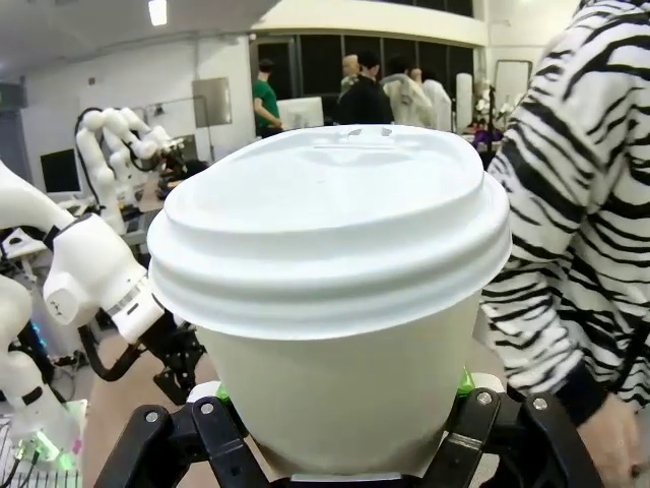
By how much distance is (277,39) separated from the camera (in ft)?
18.661

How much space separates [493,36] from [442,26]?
1055 millimetres

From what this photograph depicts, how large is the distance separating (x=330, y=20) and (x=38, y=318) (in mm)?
6246

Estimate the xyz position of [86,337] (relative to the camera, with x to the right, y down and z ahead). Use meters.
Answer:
(-0.376, 0.134, 0.487)

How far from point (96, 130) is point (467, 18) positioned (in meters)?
7.576

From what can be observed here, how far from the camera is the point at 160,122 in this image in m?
5.572

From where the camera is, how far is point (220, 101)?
229.90 inches

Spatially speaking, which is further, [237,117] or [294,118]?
[237,117]

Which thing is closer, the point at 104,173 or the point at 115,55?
the point at 104,173

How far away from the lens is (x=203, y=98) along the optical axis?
571.9cm

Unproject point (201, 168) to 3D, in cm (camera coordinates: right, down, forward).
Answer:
(-83.3, -56.2, 235.4)

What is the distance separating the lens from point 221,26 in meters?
5.221

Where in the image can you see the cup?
(335, 275)

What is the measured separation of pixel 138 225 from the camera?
6.667 ft

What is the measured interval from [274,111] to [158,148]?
2.485 m

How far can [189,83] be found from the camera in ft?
18.201

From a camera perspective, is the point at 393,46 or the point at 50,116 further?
the point at 393,46

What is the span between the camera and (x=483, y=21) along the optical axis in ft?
20.759
